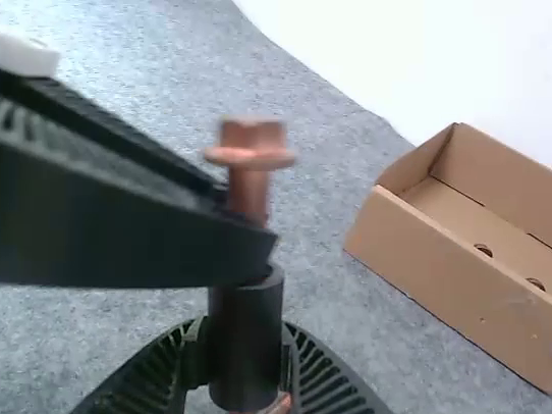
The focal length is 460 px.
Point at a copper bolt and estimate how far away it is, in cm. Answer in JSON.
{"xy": [252, 148], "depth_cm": 10.4}
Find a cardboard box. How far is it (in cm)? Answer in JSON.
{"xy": [463, 196], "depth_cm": 48.5}
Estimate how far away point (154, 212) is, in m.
0.08
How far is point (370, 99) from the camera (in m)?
0.58
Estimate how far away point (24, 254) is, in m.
0.06
